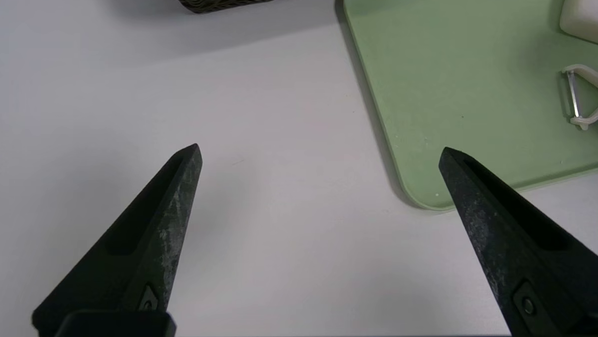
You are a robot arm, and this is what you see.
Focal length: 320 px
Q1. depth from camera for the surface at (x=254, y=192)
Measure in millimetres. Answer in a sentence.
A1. The z-distance from the camera to the surface at (x=254, y=192) is 312 mm.

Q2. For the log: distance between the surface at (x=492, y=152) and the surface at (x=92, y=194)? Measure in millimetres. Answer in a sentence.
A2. The vector from the surface at (x=492, y=152) to the surface at (x=92, y=194) has a length of 399 mm.

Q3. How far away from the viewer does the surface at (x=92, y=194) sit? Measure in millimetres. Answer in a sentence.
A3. The surface at (x=92, y=194) has a depth from the camera of 309 mm.

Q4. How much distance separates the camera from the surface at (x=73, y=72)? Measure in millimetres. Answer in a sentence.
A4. Looking through the camera, the surface at (x=73, y=72) is about 339 mm away.

